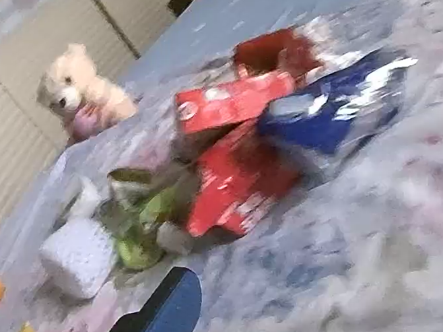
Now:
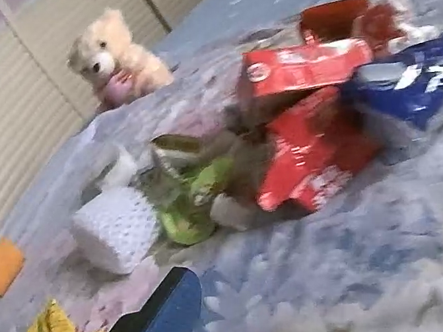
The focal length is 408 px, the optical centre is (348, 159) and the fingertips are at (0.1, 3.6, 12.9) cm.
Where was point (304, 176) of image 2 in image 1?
[229, 204]
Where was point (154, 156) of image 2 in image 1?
[111, 189]
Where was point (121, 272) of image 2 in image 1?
[84, 297]
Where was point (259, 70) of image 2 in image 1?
[187, 109]
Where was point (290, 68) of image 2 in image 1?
[217, 105]
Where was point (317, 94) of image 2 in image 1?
[240, 127]
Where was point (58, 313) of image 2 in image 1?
out of view
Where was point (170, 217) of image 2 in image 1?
[125, 245]
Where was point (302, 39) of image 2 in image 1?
[235, 73]
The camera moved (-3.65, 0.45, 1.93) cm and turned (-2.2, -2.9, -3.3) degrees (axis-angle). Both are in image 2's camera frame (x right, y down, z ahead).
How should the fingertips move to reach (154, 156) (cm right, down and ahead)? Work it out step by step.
In image 1: (111, 189)
Lens distortion: too large to triangulate
Depth ≈ 31.3 cm
Right of the camera ≈ -16.2 cm
Down from the camera ≈ -0.2 cm
Offset = (right, down, depth) − fingertips = (-16.2, -0.2, 31.3) − (0.1, 3.6, 12.9) = (-16.3, -3.8, 18.4) cm
Between the fingers? no
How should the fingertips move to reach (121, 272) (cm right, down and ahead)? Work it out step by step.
In image 1: (84, 297)
Lens distortion: too large to triangulate
Depth ≈ 26.9 cm
Right of the camera ≈ -17.5 cm
Down from the camera ≈ 8.7 cm
Offset = (right, down, depth) − fingertips = (-17.5, 8.7, 26.9) − (0.1, 3.6, 12.9) = (-17.6, 5.1, 14.0) cm
Between the fingers? no
